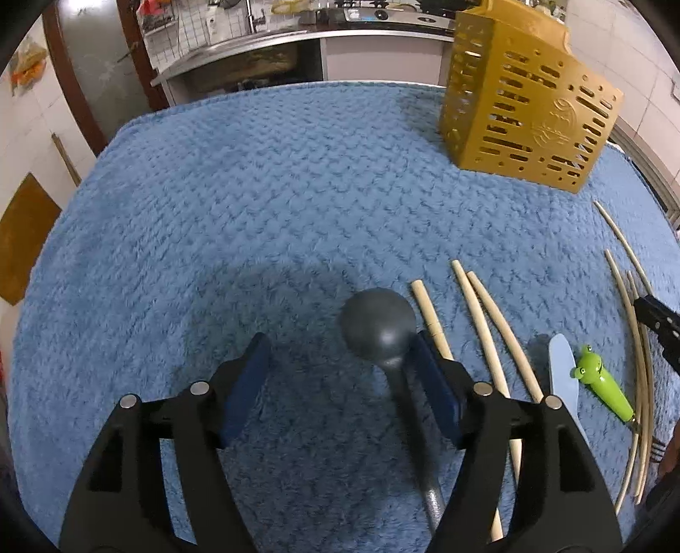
Give me the depth of the yellow slotted utensil holder at (528, 111). -> about 12.8 cm
Give me the depth of point (267, 155). -> about 20.2 cm
Give me the depth of point (118, 302). -> about 13.7 cm
Give me the depth of the dark grey ladle at (378, 328). -> about 11.3 cm
Give me the depth of point (309, 128). -> about 22.3 cm
Give me the depth of point (427, 479). -> about 8.8 cm
What is the Euclidean distance between the yellow slotted utensil holder at (528, 111) and point (118, 302)? -> about 32.8 cm
How far does point (361, 408) lie from the point of view of this shot? -> about 10.8 cm
